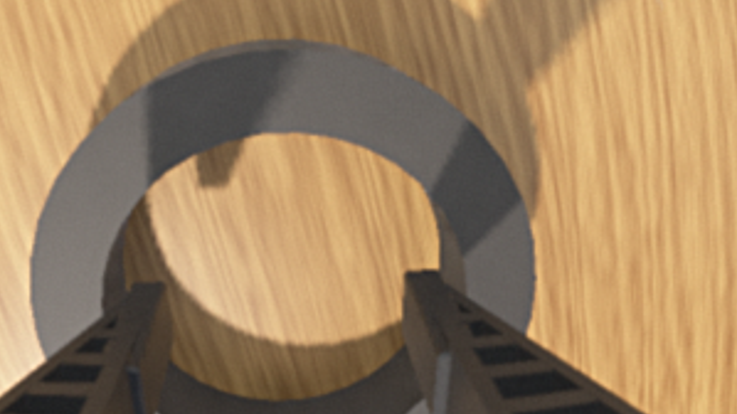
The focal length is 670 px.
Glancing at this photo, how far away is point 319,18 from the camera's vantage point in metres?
0.140

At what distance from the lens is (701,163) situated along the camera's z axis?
6.58 inches

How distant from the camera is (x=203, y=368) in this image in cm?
16.3

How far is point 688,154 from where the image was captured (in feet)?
0.543

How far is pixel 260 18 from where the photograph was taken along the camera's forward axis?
0.454 feet

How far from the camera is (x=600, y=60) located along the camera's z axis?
0.153 m

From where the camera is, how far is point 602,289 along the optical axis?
0.174 m
